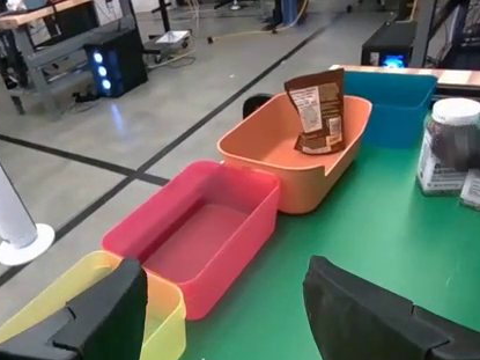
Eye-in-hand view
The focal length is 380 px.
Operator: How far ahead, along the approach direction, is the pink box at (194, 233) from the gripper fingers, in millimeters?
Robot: about 348 mm
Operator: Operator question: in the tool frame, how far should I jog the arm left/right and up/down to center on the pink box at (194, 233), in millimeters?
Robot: left 5 mm / down 135 mm
